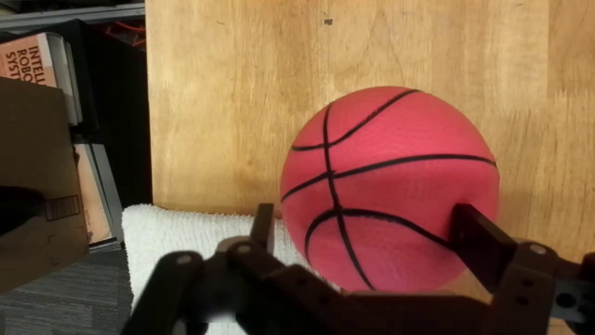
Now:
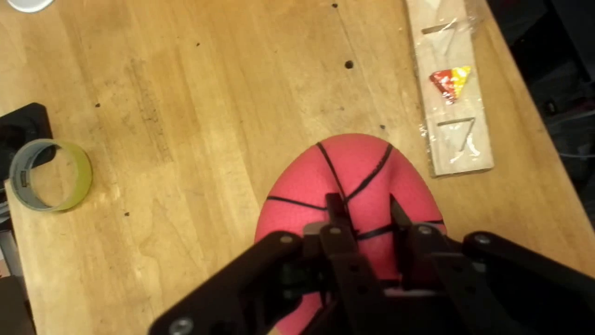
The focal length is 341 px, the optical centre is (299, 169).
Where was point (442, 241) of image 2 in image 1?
on the gripper
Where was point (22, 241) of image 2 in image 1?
[154, 14]
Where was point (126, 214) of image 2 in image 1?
[327, 21]
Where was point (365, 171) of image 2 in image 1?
out of view
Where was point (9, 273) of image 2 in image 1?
[56, 85]
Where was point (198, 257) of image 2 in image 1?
hidden
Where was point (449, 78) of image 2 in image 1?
out of view
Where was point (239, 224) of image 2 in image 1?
[506, 89]
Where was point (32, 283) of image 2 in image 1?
[158, 80]
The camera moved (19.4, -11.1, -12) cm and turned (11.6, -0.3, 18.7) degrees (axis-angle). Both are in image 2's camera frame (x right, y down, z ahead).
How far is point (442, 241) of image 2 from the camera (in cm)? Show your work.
Same point in image 1: it moves with the camera, so can't triangulate
Depth by eye ~ 12.1 cm
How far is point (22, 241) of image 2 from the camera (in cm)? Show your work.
Same point in image 1: (154, 14)
Lens distortion: small
With the camera's turn undone = (154, 14) rotated by (-11.6, 0.3, -18.7) degrees = (135, 140)
Shift in x = 135 - 22 = 113 px
Pixels from centre = 135 - 299 = -164 px
Depth = (focal length * move right - pixels from centre * move ahead) / shift = (341 * 19.4 - (-164) * (-12)) / 113 = (6615.4 - 1968) / 113 = 4647.4 / 113 = 41.1 cm
